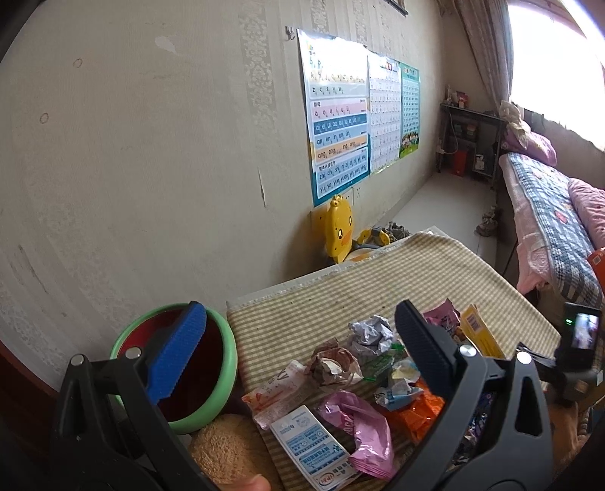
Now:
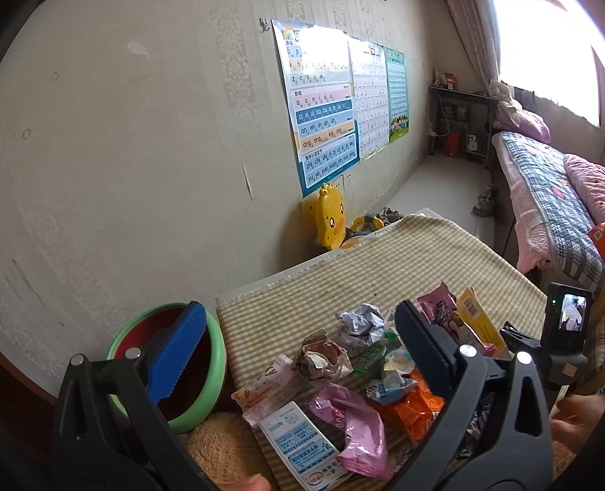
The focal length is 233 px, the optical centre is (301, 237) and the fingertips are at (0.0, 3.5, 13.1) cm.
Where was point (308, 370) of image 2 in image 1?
[322, 376]
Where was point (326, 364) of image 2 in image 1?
[340, 370]
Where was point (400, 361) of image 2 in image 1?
[407, 371]
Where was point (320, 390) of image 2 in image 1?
[330, 396]
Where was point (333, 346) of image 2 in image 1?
[346, 354]
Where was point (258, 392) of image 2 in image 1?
[269, 396]
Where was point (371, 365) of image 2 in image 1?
[380, 373]
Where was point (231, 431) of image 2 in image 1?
[240, 433]
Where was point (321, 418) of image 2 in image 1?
[330, 422]
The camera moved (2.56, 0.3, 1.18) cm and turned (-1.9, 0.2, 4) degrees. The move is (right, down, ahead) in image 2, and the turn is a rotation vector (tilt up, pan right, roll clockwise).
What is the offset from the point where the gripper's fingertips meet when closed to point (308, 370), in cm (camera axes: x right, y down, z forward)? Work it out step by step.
In image 1: (322, 376)
Lens distortion: too large to triangulate
Estimated depth ≈ 22.9 cm
Right of the camera ≈ 0.8 cm
Down from the camera ≈ 14.7 cm
Offset = (right, down, depth) - fingertips = (0.8, 14.7, 22.9) - (0.0, 3.5, 13.1) = (0.8, 11.2, 9.8) cm
Between the fingers? no
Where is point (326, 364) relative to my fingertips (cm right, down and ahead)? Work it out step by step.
In image 1: (340, 370)
Lens distortion: too large to triangulate
Estimated depth ≈ 21.5 cm
Right of the camera ≈ 2.6 cm
Down from the camera ≈ 13.1 cm
Offset = (right, down, depth) - fingertips = (2.6, 13.1, 21.5) - (0.0, 3.5, 13.1) = (2.6, 9.6, 8.4) cm
Between the fingers? no
